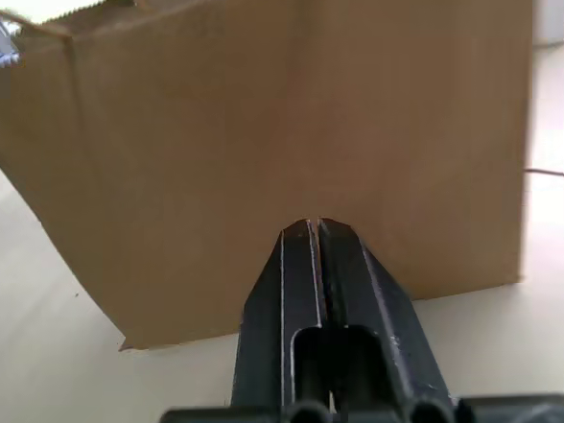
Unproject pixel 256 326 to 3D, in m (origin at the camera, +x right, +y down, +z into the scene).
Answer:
(-0.004, 0.019, 0.063)

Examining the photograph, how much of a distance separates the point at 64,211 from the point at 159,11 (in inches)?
3.05

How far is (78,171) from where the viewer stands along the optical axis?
124 mm

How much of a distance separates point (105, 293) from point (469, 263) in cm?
13.8

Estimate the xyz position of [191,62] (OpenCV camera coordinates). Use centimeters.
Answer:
(-2.4, -4.0, 10.0)

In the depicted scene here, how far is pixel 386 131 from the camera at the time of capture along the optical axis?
4.06 inches

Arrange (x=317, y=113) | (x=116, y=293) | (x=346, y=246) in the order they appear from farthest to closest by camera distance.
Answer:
(x=116, y=293)
(x=317, y=113)
(x=346, y=246)

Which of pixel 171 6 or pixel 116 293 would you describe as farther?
pixel 116 293

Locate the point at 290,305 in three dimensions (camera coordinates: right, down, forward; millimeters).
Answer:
(1, 16, 64)

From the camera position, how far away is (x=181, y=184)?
0.122 meters

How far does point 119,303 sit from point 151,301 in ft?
0.045

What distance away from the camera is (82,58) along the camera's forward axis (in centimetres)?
10.4

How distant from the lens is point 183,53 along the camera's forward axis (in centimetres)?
10.0

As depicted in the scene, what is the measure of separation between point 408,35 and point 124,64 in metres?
0.075

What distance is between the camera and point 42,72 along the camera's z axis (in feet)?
0.349

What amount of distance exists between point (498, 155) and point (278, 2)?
73 mm

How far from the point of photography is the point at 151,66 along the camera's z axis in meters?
0.103

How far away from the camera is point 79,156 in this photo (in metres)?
0.121

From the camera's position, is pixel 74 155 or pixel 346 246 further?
pixel 74 155

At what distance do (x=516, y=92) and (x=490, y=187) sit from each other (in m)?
0.028

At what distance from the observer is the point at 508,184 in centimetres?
11.1

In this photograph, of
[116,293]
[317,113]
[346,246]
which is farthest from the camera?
[116,293]

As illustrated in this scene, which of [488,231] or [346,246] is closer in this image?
[346,246]
